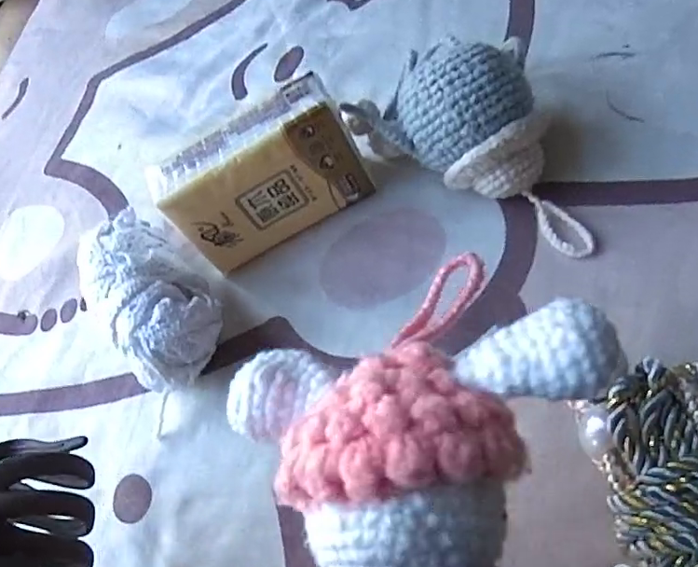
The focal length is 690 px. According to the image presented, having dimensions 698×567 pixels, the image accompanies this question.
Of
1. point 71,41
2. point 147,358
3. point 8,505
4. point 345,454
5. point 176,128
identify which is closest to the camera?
point 345,454

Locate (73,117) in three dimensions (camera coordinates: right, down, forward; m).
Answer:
(-0.168, -0.106, 0.395)

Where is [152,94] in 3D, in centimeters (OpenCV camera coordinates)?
(-11.0, -10.8, 37.1)

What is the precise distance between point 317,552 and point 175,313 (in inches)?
5.56

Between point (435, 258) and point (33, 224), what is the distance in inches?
9.25

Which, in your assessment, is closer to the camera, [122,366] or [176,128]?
[122,366]

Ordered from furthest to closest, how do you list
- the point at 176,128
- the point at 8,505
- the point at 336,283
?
the point at 176,128 > the point at 336,283 > the point at 8,505

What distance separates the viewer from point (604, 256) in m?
0.24

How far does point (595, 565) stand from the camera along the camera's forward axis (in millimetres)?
196

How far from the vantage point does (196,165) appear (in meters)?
0.25

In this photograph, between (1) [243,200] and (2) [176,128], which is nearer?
(1) [243,200]

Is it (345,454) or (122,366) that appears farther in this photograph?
(122,366)

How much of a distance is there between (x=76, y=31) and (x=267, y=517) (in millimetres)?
373

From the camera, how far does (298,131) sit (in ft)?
0.81

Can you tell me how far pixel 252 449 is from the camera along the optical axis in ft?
0.83

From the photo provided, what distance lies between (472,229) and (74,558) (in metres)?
0.18

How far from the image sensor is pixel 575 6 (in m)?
0.30

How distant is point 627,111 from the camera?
0.870 feet

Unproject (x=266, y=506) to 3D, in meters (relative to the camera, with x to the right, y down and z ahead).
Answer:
(-0.031, 0.080, 0.241)

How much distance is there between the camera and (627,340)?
0.735 feet

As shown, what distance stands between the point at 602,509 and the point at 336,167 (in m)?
0.16

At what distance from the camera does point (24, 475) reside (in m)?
0.20

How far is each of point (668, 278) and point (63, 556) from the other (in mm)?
224
